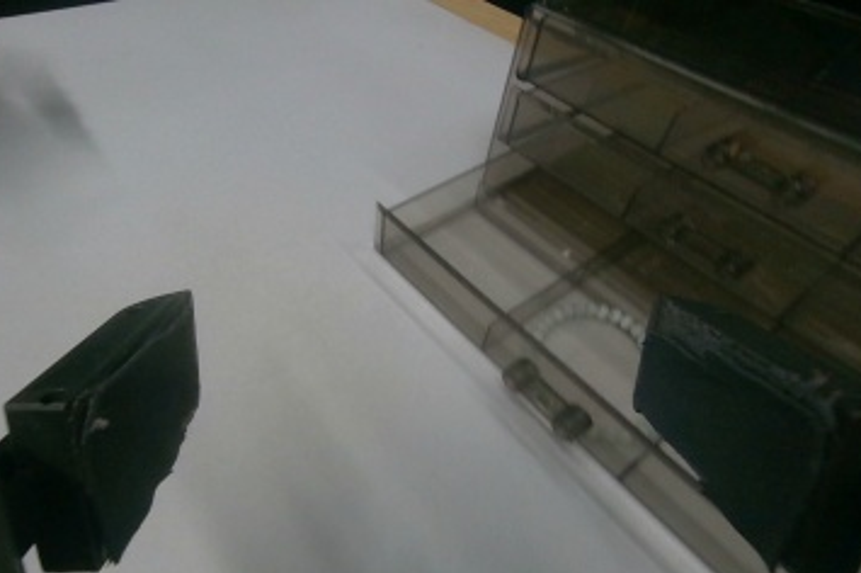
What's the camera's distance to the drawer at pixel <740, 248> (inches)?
7.9 inches or so.
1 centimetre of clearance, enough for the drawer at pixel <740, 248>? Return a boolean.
false
